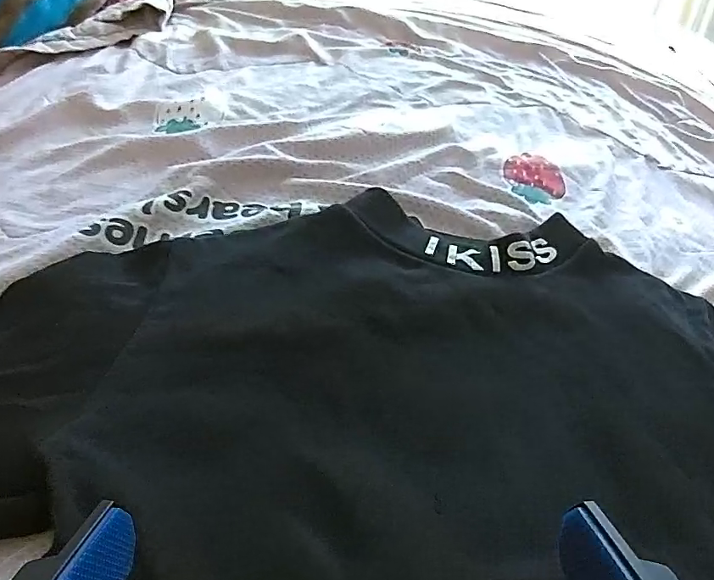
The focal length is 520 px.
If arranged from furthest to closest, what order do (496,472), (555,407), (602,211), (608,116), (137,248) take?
(608,116) → (602,211) → (137,248) → (555,407) → (496,472)

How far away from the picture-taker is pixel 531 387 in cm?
24.7

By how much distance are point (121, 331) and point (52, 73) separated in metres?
0.399

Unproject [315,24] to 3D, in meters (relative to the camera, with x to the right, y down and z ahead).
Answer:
(-0.047, -0.328, 0.580)

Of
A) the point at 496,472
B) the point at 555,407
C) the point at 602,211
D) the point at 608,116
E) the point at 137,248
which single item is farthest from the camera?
the point at 608,116

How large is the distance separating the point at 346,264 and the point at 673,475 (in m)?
0.208

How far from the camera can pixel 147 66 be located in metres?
0.469

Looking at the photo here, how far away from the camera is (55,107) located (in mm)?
385

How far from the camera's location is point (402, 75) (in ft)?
1.656

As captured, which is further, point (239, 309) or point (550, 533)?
point (239, 309)

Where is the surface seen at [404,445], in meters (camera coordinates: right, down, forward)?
(0.020, 0.066, 0.216)

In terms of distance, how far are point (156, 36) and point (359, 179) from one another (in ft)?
1.194

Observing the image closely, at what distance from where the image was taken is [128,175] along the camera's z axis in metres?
0.338

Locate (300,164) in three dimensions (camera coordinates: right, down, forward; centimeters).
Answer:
(-3.8, -8.8, 35.6)

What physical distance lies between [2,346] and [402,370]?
198 mm

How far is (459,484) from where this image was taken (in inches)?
8.10

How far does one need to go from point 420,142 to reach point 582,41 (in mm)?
636

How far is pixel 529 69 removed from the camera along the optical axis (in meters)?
0.589

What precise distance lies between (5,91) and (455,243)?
1.552ft

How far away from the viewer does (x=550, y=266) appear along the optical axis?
315 millimetres

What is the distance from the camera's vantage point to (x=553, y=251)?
0.324 metres

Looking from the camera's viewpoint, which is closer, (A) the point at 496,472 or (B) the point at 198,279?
(A) the point at 496,472

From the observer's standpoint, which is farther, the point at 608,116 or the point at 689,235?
the point at 608,116
